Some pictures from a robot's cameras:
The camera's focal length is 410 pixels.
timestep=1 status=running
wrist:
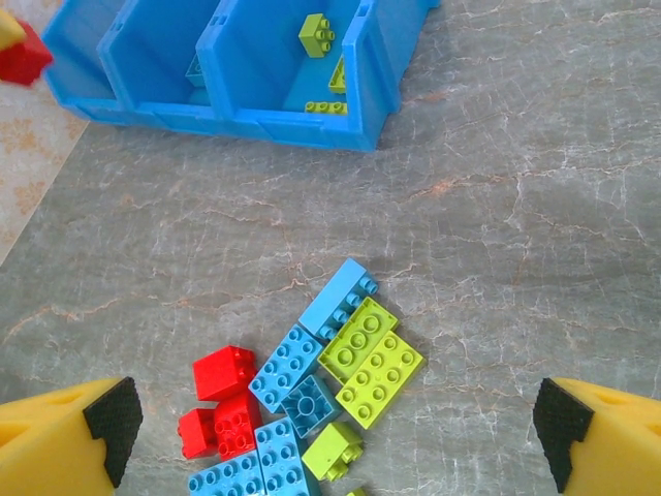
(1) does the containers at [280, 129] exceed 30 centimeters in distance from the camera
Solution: yes
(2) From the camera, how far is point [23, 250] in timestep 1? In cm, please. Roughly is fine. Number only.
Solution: 54
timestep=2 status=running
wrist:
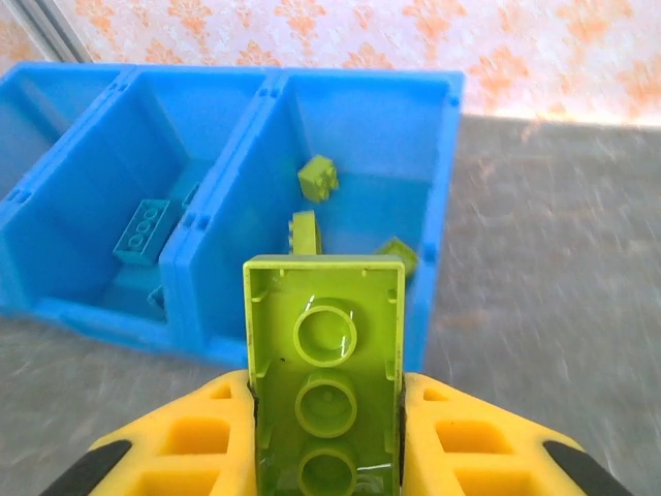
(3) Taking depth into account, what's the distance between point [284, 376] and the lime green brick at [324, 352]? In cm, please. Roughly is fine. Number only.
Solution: 1
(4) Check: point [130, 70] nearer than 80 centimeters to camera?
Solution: yes
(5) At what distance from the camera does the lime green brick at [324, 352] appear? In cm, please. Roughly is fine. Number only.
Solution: 9
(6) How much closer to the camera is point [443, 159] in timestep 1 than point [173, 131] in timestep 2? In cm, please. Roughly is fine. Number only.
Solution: 8
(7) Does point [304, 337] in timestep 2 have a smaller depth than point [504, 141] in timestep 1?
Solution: yes
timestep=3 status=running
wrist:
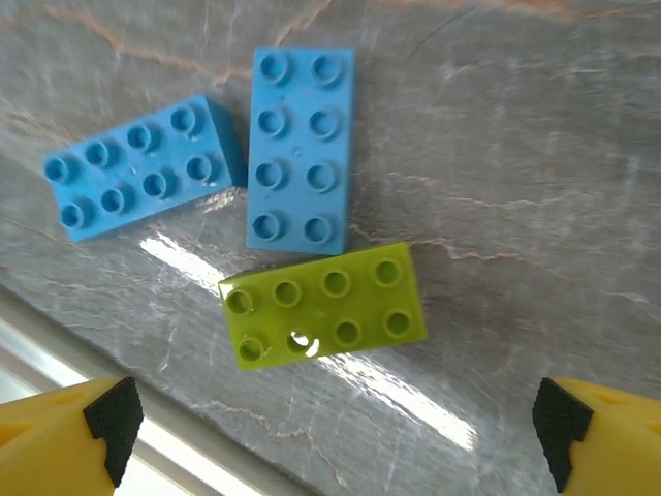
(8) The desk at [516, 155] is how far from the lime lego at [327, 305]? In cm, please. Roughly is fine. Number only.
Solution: 8
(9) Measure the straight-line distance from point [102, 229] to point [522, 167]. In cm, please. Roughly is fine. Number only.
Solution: 15
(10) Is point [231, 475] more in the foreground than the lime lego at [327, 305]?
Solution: no
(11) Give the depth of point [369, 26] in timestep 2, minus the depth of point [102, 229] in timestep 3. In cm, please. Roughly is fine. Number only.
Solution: 29
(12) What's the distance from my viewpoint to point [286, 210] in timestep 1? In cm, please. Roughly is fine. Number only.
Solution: 40
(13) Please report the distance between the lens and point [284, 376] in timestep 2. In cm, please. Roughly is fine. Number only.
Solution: 9
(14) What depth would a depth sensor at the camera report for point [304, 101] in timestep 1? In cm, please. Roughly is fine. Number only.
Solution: 44
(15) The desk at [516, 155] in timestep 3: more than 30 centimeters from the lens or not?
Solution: no
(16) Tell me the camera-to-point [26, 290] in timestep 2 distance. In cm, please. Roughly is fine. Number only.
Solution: 30
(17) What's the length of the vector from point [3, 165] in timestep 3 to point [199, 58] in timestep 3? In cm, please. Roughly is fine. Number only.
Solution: 9
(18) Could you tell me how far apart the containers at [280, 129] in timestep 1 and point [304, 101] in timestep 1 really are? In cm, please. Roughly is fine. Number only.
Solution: 8
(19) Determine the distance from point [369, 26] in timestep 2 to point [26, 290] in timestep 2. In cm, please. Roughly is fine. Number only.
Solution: 40
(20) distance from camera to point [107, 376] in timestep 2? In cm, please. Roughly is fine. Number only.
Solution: 33
